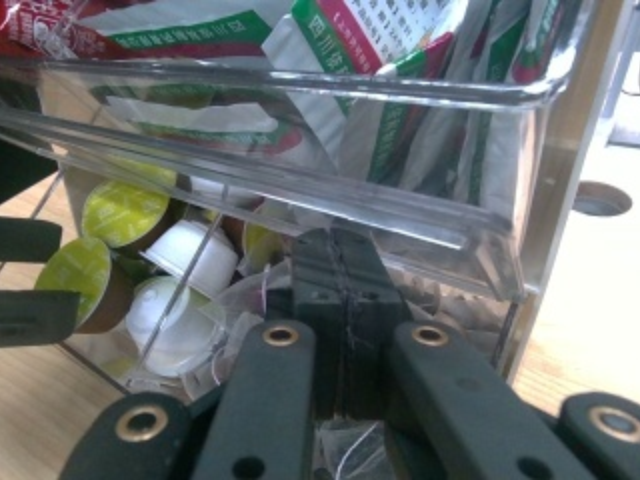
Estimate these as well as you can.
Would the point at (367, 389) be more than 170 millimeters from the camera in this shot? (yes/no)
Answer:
no
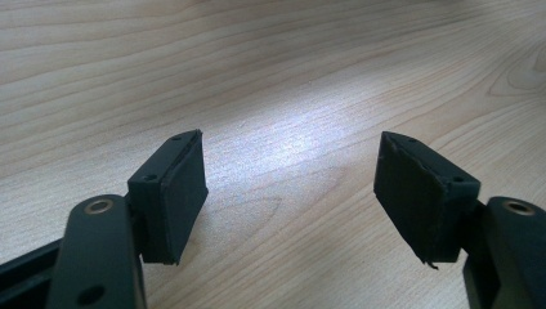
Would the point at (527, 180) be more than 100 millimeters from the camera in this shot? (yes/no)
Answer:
yes
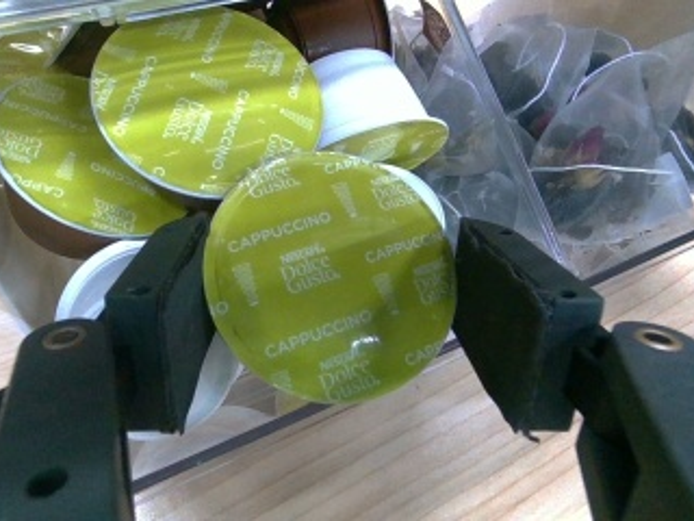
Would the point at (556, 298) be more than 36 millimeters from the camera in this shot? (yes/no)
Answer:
yes
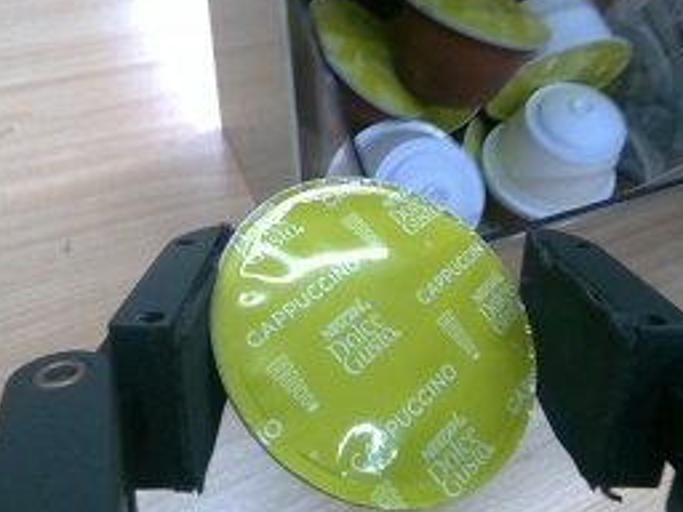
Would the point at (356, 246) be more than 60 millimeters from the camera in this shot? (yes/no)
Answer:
yes
